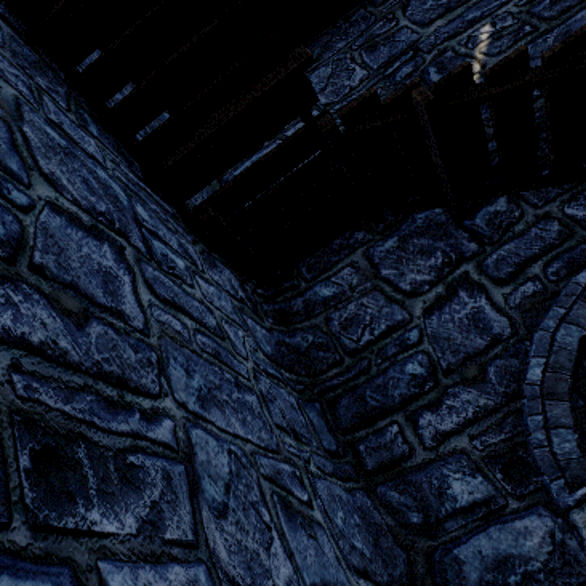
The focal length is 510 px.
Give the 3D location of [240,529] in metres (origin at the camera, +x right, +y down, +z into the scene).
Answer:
(-0.26, 1.08, 2.40)

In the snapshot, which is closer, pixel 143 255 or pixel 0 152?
pixel 0 152

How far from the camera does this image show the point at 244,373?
3779mm

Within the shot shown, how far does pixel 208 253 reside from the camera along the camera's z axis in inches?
197

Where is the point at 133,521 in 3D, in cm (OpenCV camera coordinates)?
(-56, 78, 174)

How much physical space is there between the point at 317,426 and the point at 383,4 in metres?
5.95

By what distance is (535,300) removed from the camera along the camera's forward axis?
16.1 feet

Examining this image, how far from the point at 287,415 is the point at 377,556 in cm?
120

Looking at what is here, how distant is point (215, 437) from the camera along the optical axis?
2.71 metres

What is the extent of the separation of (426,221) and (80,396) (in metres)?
4.51

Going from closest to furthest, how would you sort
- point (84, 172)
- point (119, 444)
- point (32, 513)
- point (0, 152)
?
point (32, 513), point (119, 444), point (0, 152), point (84, 172)

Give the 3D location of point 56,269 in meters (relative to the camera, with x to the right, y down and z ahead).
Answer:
(-1.09, -0.11, 2.20)

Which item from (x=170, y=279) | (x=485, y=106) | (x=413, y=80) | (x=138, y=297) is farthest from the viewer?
(x=485, y=106)

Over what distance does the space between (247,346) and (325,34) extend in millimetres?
5456

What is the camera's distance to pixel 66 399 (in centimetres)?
176

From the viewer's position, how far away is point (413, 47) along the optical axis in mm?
6736

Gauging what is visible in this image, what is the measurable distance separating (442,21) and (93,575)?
720 centimetres

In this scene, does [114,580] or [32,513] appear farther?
[114,580]

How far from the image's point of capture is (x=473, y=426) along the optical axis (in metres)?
4.67

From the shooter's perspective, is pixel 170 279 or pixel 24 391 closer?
pixel 24 391

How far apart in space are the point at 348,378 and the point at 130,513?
3678mm

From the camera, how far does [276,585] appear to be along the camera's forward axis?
240cm

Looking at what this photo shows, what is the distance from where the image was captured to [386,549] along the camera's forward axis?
4256 millimetres
